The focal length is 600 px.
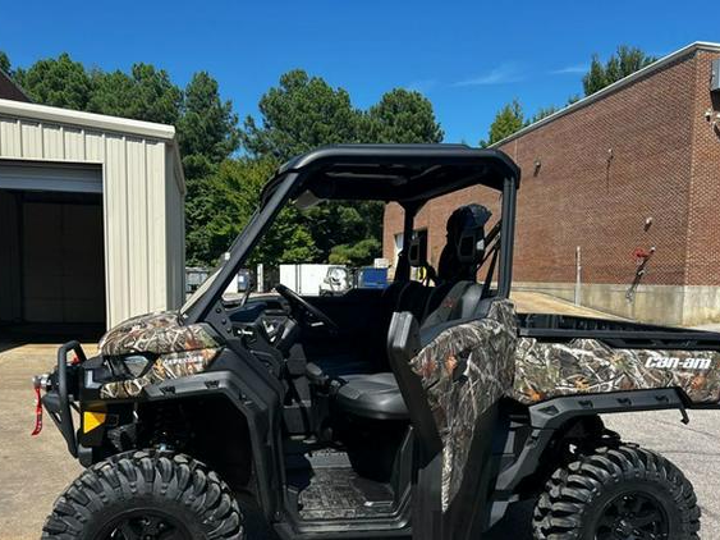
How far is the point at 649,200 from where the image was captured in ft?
63.1

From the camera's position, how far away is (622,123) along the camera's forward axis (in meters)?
20.5

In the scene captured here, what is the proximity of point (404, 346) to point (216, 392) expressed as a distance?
0.88 meters

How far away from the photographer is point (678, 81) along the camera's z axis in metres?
17.9

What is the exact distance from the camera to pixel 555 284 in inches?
970

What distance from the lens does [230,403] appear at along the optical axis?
2.77m

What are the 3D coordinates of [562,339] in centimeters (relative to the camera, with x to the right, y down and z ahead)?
(105, 36, 313)

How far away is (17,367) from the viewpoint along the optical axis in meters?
9.48

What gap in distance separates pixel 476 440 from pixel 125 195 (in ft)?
29.0

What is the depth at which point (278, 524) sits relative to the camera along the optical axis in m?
2.78

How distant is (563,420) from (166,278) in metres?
8.75

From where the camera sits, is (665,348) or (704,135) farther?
(704,135)

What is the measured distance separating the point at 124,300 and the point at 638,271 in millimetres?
16123

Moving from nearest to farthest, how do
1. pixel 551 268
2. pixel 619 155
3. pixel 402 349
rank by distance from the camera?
pixel 402 349 → pixel 619 155 → pixel 551 268

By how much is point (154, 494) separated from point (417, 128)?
43.0 m

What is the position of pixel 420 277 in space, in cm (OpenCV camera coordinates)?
(44, 5, 440)

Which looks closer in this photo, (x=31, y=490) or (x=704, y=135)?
(x=31, y=490)

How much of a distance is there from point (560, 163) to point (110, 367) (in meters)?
23.8

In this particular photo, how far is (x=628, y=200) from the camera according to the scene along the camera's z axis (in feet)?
66.5

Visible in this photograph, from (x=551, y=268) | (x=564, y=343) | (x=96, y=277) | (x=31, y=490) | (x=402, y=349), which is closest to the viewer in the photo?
(x=402, y=349)

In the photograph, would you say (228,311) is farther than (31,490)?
No

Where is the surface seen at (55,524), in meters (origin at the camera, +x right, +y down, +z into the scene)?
(-1.31, 1.09, 2.55)

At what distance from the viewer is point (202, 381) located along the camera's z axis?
2658 millimetres
